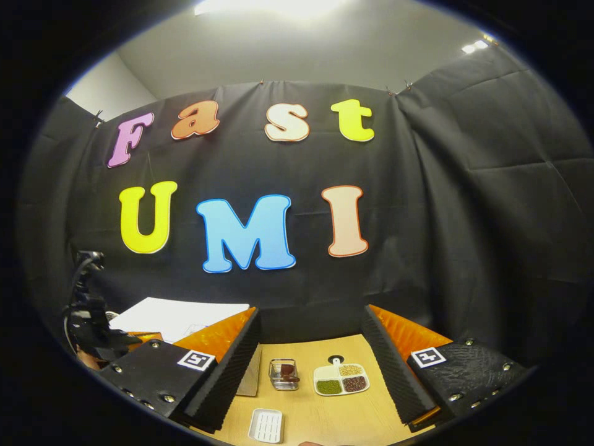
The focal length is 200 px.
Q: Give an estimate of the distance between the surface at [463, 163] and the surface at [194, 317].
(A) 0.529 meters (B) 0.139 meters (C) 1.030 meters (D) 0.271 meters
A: (C) 1.030 meters
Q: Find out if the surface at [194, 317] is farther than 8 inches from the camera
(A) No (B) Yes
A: (B) Yes
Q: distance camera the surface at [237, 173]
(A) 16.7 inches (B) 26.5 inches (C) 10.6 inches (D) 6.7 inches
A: (B) 26.5 inches
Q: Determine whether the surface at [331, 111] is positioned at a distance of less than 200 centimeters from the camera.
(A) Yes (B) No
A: (A) Yes
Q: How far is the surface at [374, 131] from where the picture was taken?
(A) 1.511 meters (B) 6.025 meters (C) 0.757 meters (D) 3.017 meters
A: (C) 0.757 meters
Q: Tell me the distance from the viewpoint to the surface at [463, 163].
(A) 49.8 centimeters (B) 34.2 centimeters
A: (A) 49.8 centimeters
